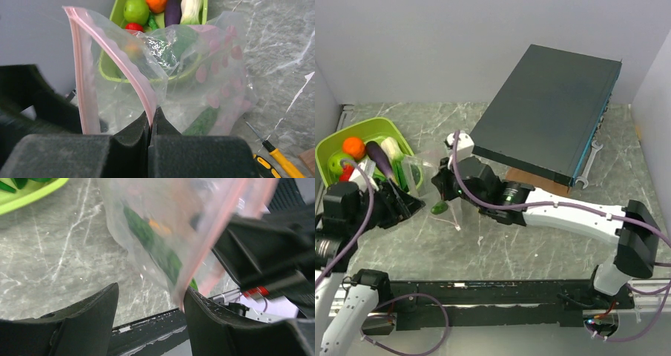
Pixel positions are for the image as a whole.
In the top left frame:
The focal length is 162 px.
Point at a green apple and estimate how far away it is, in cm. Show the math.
Pixel: (136, 11)
Edges: (123, 12), (149, 12)
Size in the image = 149 - 123 = 26 px
True size ≈ 7.7 cm
Depth = focal length · true size / size in the image = 162 · 7.7 / 26 = 48.0 cm
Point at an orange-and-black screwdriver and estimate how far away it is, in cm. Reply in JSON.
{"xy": [275, 153], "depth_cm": 28.8}
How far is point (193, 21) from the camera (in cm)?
39.5
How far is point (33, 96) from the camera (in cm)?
18.6
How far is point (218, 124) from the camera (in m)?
0.300
